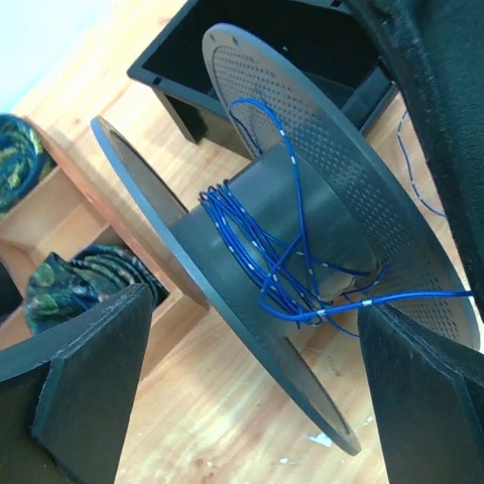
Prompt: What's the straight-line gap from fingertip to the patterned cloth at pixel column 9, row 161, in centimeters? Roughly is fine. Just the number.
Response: 36

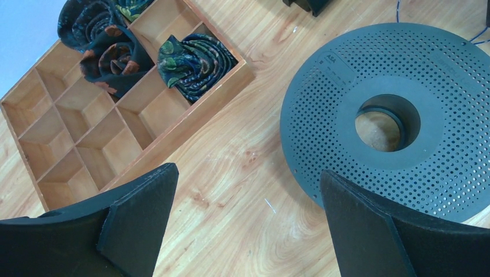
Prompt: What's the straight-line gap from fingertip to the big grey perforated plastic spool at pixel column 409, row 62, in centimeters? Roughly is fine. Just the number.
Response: 19

